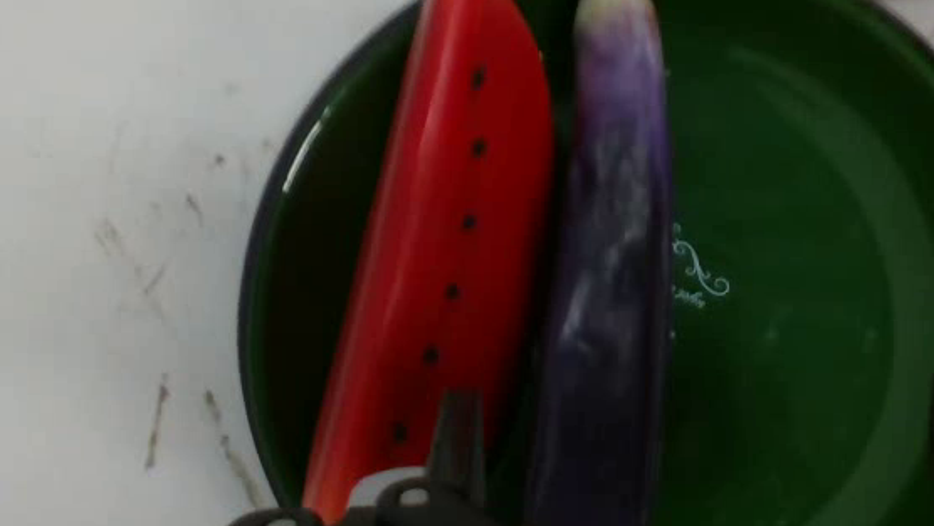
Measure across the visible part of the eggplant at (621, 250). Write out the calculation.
Actual span ≈ 2.8 cm
Endpoints: (561, 244), (669, 255)
Span in pixels = √((669 − 561)² + (255 − 244)²) = 109 px
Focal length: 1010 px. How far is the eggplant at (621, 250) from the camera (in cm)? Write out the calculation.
Distance from the camera = focal length × actual span ÷ span in pixels = 1010 × 2.8 ÷ 109 = 25.9 cm
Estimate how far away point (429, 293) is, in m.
0.249
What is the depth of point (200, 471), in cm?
31.7
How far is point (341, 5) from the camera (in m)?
0.325
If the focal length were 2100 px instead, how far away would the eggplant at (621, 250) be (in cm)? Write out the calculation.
Distance from the camera = focal length × actual span ÷ span in pixels = 2100 × 2.8 ÷ 109 = 53.9 cm
